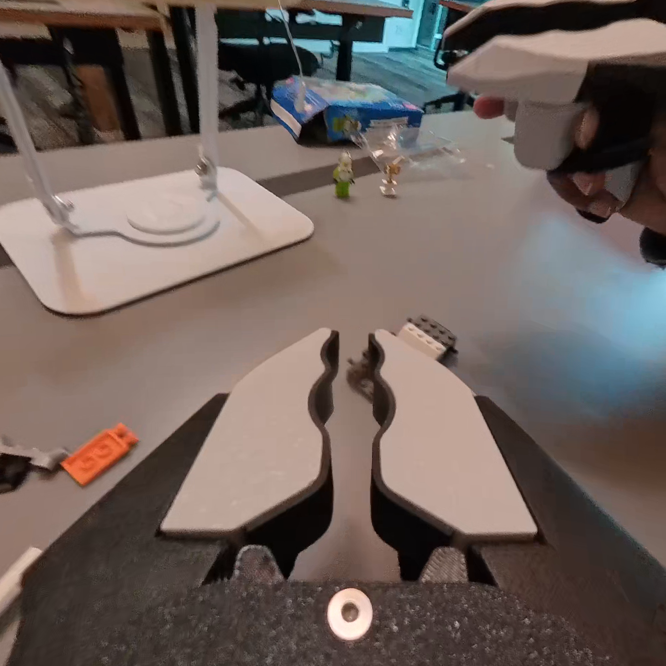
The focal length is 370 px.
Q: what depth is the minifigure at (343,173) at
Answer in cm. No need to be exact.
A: approximately 41 cm
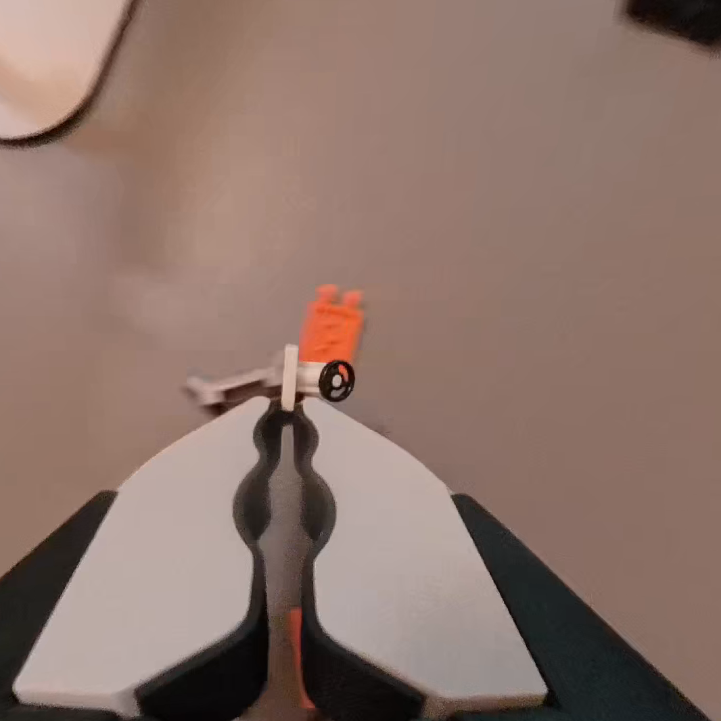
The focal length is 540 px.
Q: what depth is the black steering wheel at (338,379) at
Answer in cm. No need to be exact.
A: approximately 14 cm
